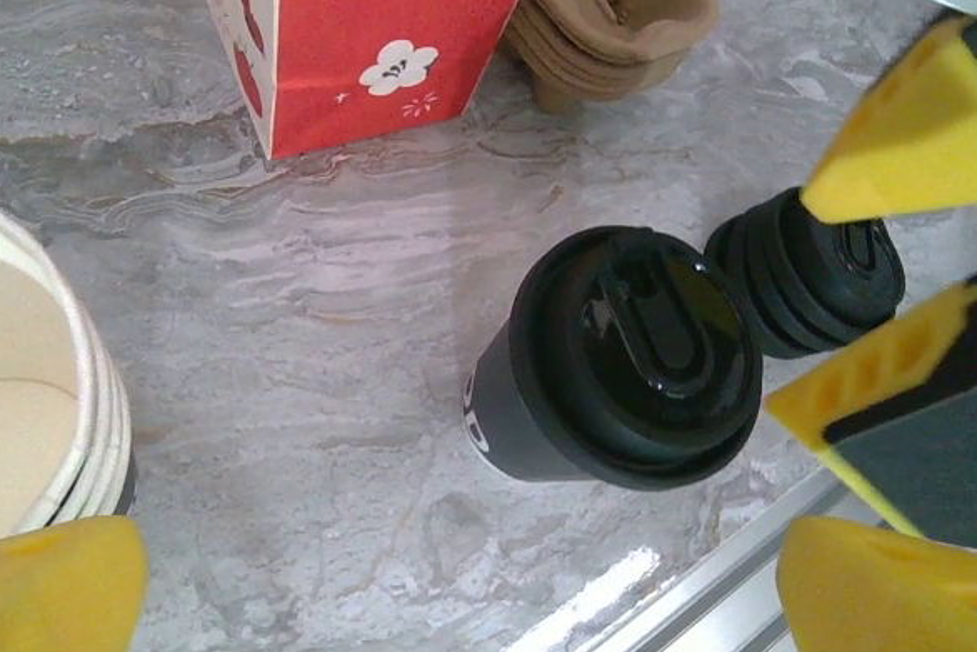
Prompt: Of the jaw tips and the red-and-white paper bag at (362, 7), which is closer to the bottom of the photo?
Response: The jaw tips are closer to the bottom edge than the red-and-white paper bag at (362, 7).

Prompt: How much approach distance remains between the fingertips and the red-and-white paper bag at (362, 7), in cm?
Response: 20.4 cm more.

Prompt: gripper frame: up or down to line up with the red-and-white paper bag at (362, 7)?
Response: Go up.

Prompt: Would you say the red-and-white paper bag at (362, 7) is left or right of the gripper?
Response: left

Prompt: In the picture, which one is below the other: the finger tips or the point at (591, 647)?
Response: In the picture, the point at (591, 647) is below the finger tips.

